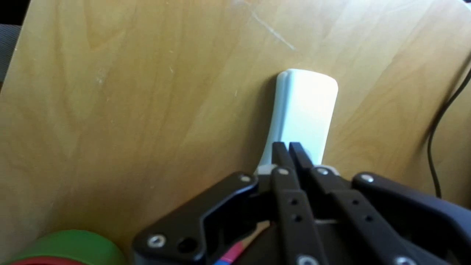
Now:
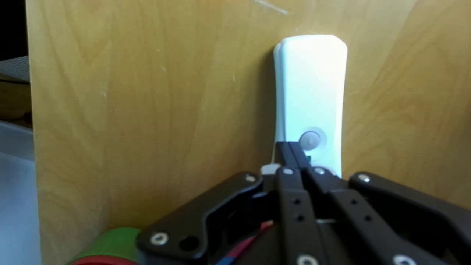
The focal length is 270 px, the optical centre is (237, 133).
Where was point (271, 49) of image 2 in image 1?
[275, 75]
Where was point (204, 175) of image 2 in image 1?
[182, 182]
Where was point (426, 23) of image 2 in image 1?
[392, 83]
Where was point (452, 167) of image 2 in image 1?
hidden
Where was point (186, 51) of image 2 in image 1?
[198, 58]
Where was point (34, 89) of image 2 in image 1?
[15, 58]
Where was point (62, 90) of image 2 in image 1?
[50, 67]
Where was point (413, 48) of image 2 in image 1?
[380, 100]
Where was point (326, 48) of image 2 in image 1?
[324, 84]
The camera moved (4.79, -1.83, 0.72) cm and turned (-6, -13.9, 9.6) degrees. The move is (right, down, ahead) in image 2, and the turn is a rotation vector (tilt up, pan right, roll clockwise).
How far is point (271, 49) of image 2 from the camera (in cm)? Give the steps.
Same point in image 1: (275, 75)
Lens distortion: small
With the camera's turn undone = (275, 75) rotated by (6, 13.9, -9.6) degrees = (334, 28)
Shift in x = 334 - 271 = 63 px
Pixels from centre = 334 - 237 = 97 px
Depth = (focal length * move right - pixels from centre * move ahead) / shift = (270 * 4.79 - 97 * 0.72) / 63 = (1293.3 - 69.84) / 63 = 1223.46 / 63 = 19.4 cm
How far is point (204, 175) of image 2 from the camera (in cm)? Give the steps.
Same point in image 1: (182, 182)
Lens distortion: small
With the camera's turn undone = (182, 182) rotated by (6, 13.9, -9.6) degrees = (255, 155)
Shift in x = 255 - 204 = 51 px
Pixels from centre = 255 - 237 = 18 px
Depth = (focal length * move right - pixels from centre * move ahead) / shift = (270 * 4.79 - 18 * 0.72) / 51 = (1293.3 - 12.96) / 51 = 1280.34 / 51 = 25.1 cm
